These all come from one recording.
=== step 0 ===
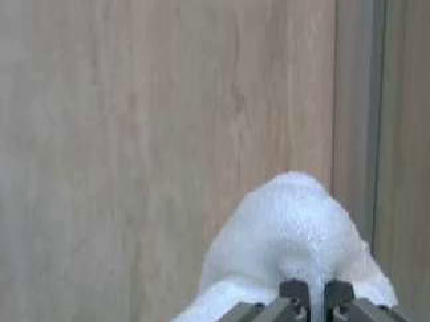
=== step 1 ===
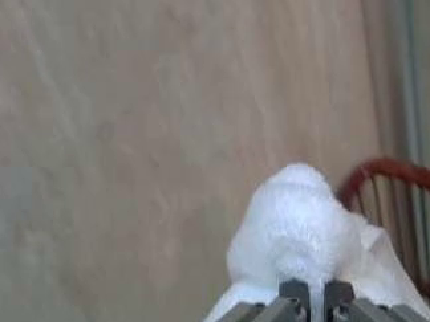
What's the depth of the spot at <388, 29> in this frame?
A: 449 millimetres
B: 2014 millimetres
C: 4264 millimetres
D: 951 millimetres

A

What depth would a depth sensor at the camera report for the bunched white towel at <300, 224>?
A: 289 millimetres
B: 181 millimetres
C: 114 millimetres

B

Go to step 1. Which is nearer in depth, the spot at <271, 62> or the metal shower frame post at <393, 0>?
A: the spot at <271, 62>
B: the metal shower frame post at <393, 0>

A

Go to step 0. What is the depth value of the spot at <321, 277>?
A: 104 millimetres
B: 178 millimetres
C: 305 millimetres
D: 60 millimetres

B

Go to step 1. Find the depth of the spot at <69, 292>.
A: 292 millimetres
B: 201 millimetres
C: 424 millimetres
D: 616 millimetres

A

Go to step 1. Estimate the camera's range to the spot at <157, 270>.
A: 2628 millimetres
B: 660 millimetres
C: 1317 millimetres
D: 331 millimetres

D

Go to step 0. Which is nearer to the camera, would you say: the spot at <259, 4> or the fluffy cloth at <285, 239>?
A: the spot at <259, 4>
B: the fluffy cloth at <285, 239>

B

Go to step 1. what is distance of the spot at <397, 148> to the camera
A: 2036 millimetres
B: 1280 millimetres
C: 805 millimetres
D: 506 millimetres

D

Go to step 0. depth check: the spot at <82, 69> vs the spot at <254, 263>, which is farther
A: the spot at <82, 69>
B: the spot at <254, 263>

A

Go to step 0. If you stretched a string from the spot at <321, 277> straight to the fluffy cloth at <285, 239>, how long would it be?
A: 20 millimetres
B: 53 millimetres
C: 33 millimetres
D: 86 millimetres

A

